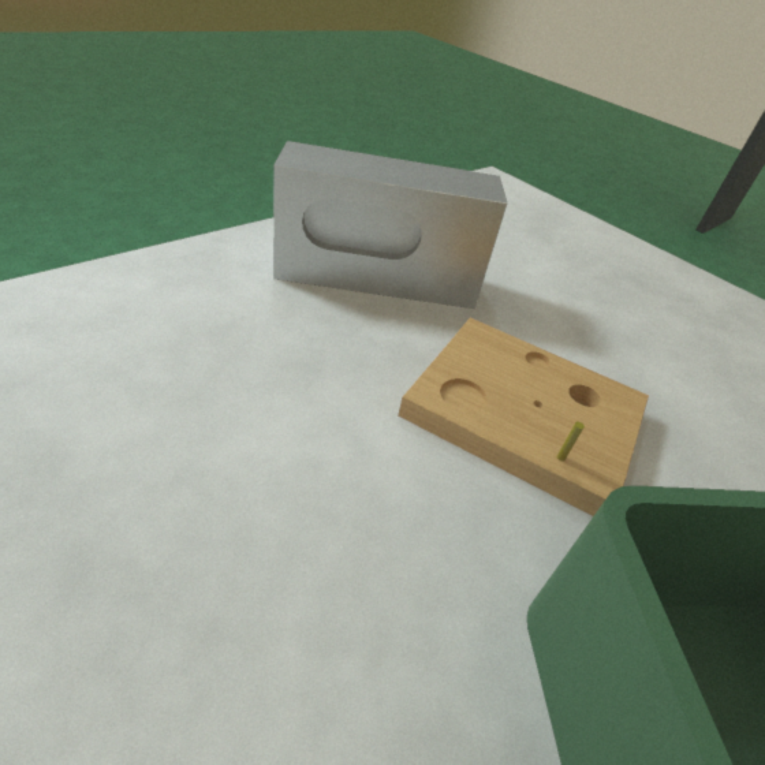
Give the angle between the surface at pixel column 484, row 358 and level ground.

0 deg.

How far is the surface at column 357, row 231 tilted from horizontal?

90 deg.

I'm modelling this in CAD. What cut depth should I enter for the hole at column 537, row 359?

0.4cm.

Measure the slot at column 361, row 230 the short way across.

3.7cm.

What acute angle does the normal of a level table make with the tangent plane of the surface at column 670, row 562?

0 deg.

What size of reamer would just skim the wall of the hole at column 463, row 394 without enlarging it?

2.7cm.

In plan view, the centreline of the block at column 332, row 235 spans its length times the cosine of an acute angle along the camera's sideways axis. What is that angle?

3 deg.

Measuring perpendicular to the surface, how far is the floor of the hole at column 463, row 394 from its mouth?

0.4cm.

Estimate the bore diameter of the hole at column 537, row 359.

1.6cm.

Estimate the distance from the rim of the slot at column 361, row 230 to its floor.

0.8cm.

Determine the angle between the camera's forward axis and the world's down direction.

48 deg.

